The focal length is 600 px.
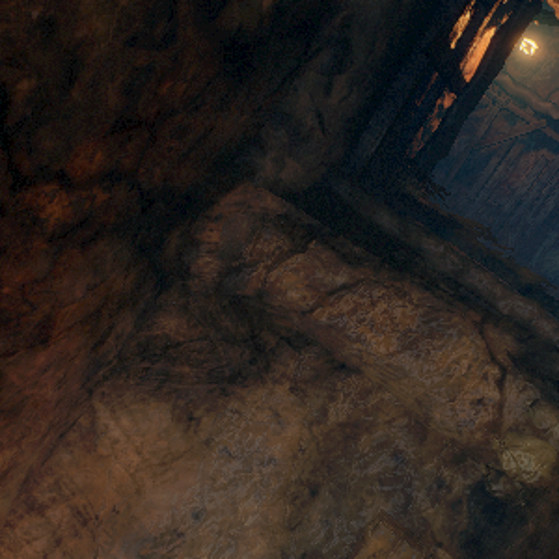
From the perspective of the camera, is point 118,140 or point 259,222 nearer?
point 118,140

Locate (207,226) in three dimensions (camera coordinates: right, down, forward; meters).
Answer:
(-0.86, -0.63, 7.65)

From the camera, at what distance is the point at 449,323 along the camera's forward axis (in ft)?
23.4

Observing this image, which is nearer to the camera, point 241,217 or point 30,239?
point 30,239

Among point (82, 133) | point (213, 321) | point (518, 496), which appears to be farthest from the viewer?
point (213, 321)

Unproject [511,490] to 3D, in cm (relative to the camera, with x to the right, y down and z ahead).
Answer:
(266, 242, 639)

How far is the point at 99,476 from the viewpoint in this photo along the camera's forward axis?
8.10 metres

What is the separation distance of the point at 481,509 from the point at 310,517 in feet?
7.97

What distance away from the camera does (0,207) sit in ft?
13.8

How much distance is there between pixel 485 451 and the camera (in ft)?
23.2

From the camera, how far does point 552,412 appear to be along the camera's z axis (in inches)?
258

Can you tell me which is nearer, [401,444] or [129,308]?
[129,308]

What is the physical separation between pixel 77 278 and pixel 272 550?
4.91 m

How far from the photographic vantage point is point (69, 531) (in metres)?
8.03

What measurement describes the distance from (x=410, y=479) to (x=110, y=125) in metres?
6.27

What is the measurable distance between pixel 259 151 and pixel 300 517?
504 cm

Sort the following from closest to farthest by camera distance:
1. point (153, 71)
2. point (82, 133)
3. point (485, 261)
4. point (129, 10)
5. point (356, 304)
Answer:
point (129, 10)
point (82, 133)
point (153, 71)
point (356, 304)
point (485, 261)

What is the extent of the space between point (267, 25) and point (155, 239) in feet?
8.32

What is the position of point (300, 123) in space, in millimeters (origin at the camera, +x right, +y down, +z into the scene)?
(295, -1838, 7341)

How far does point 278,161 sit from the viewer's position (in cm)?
750

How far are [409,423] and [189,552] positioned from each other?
3.61 metres

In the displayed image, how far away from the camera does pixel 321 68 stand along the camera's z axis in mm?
7166

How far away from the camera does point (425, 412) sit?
7.39 metres
